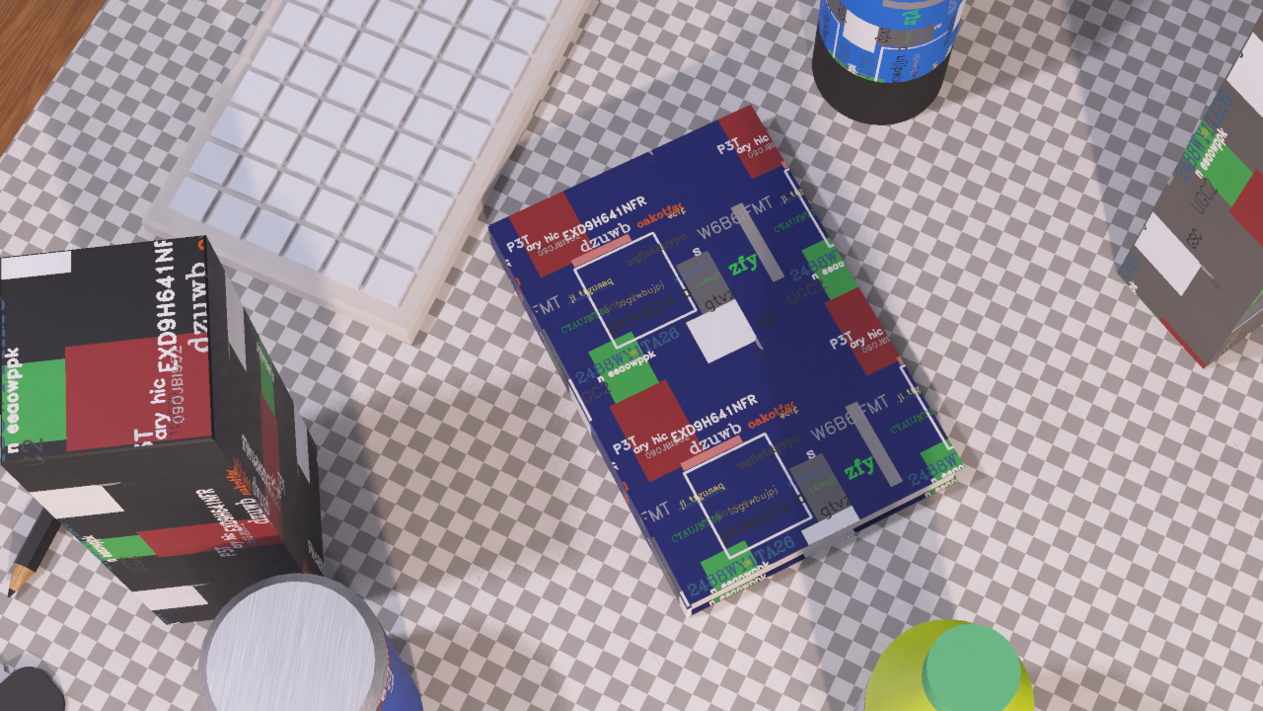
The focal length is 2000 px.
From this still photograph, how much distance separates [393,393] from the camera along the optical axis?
33.46 inches

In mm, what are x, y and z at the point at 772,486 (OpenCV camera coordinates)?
(57, 53, 811)

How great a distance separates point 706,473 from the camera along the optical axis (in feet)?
2.67

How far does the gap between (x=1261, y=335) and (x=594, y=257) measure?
28.7 centimetres

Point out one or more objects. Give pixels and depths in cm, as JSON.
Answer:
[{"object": "box", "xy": [155, 422], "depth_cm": 61.3}]

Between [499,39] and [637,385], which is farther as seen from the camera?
[499,39]

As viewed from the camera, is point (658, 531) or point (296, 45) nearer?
point (658, 531)

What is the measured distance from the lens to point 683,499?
0.81 meters

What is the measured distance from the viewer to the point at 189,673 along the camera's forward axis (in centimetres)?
80.9

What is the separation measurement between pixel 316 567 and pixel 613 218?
0.19 m

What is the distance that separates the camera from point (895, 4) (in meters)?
0.79

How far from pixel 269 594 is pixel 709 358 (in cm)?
22.4

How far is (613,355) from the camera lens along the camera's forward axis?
2.730ft

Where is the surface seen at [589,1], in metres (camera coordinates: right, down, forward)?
(-0.019, -0.161, 0.910)

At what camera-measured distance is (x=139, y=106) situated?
90.0 cm

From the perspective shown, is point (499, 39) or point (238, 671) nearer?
point (238, 671)

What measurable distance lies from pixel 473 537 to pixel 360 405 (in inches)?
3.01

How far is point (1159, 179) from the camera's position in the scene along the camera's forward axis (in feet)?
2.89
